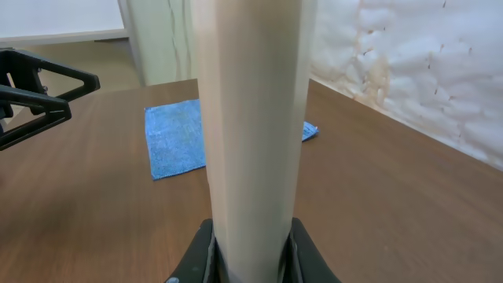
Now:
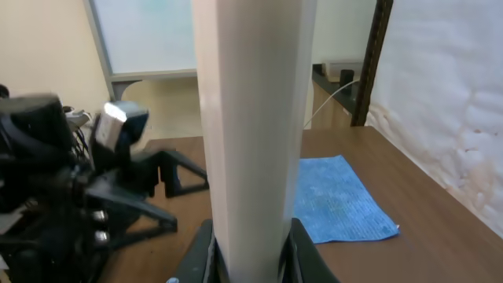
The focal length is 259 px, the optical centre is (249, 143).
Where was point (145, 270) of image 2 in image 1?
[17, 225]
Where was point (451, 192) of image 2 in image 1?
[357, 99]
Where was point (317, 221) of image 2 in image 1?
hidden
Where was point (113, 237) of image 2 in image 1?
moved
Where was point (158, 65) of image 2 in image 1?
[31, 28]
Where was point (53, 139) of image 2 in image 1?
moved
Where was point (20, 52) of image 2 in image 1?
out of view
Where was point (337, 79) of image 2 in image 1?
hidden
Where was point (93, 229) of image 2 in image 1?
moved
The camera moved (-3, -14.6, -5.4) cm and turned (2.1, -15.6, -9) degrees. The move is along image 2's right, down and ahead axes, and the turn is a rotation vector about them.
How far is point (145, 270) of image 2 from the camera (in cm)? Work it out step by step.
In image 1: (17, 225)
Lens distortion: small
Without the rotation = (17, 225) rotated by (-2.1, 15.6, 9) degrees = (111, 194)
Disparity in y = 194 - 270 = -76 px
Pixels from centre = 194 - 143 = 51 px
Depth = (focal length * move down - pixels from centre * move ahead) / disparity = (259 * (-14.6) - 51 * (-5.4)) / (-76) = (-3781.4 - (-275.4)) / (-76) = -3506 / (-76) = 46.1 cm
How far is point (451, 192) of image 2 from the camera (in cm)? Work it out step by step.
In image 1: (357, 99)
Lens distortion: small
Without the rotation = (357, 99) rotated by (-2.1, 15.6, 9) degrees = (458, 128)
Disparity in y = 128 - 192 = -64 px
Pixels from centre = 128 - 143 = -15 px
Depth = (focal length * move down - pixels from centre * move ahead) / disparity = (259 * (-14.6) - (-15) * (-5.4)) / (-64) = (-3781.4 - 81) / (-64) = -3862.4 / (-64) = 60.4 cm
